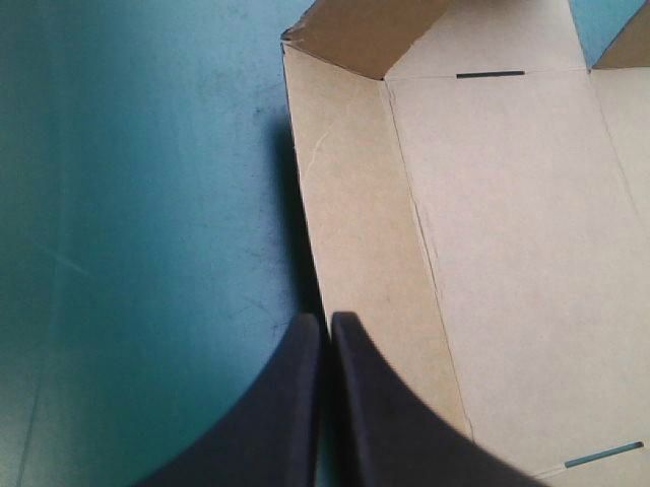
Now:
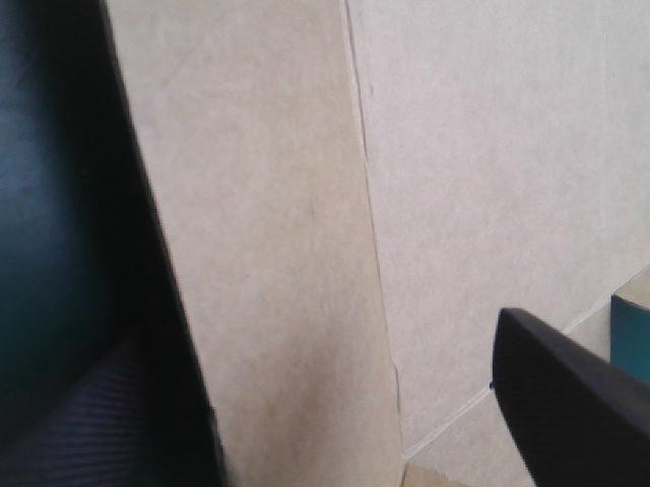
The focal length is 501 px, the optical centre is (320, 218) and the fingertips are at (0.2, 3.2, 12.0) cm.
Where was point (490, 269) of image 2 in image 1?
[550, 371]
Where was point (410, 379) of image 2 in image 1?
[484, 434]
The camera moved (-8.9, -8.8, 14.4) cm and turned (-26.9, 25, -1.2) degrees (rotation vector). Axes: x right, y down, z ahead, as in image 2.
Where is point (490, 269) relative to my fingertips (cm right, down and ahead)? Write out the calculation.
Match in image 1: (550, 371)
Lens distortion: small
Without the rotation = (550, 371) rotated by (26.9, -25, 1.2) degrees = (310, 126)
Shift in x = 310 - 490 = -180 px
Pixels from centre = 310 - 320 = -10 px
Depth = (focal length * move right - pixels from centre * move ahead) / shift = (501 * (-8.9) - (-10) * 14.4) / (-180) = (-4458.9 - (-144)) / (-180) = -4314.9 / (-180) = 24.0 cm
Right of the camera = (x - centre x) * depth / focal length = (490 - 320) * 24.0 / 501 = 8.1 cm
Down from the camera = (y - centre y) * depth / focal length = (269 - 218) * 24.0 / 501 = 2.4 cm
From the fingertips = (right, down, depth) - fingertips = (8.1, 2.4, 24.0) - (0.2, 3.2, 12.0) = (7.9, -0.8, 12.0) cm
Between the fingers? no
